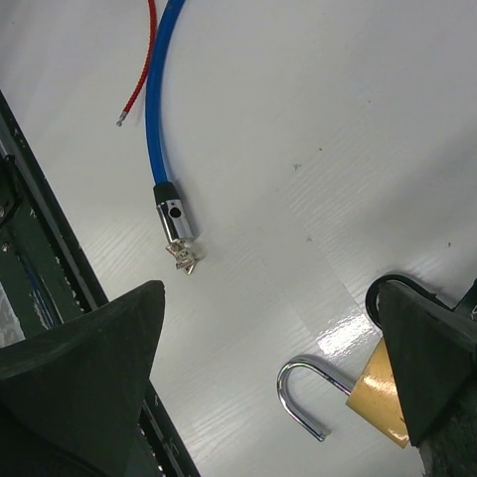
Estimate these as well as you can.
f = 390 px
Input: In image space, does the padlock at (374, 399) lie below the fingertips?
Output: yes
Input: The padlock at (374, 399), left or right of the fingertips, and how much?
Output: 0.07 m to the right
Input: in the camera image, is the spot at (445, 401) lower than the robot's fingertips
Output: yes
